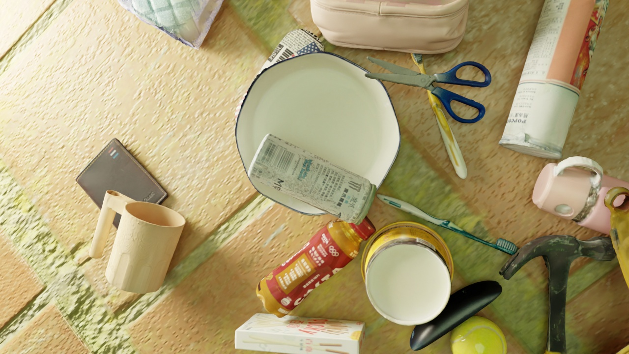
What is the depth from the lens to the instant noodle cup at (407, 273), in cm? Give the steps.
Edge pixels: (407, 221), (407, 326)
True span across the view: about 12.6 cm
Span in the image = 326 - 221 = 105 px
Focal length: about 450 px
Depth = focal length * true span / span in the image = 450 * 12.6 / 105 = 54.0 cm
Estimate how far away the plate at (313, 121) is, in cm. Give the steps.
Edge pixels: (234, 133), (399, 133)
True span across the view: about 21.3 cm
Span in the image = 399 - 234 = 165 px
Depth = focal length * true span / span in the image = 450 * 21.3 / 165 = 58.1 cm
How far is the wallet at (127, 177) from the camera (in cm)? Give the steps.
Edge pixels: (105, 145), (160, 203)
True span across the view: about 12.0 cm
Span in the image = sqrt((160 - 105)^2 + (203 - 145)^2) = 80 px
Depth = focal length * true span / span in the image = 450 * 12.0 / 80 = 67.5 cm
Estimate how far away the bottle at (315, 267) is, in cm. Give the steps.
Edge pixels: (263, 306), (367, 218)
True span across the view: about 18.0 cm
Span in the image = sqrt((367 - 263)^2 + (306 - 218)^2) = 136 px
Depth = focal length * true span / span in the image = 450 * 18.0 / 136 = 59.6 cm
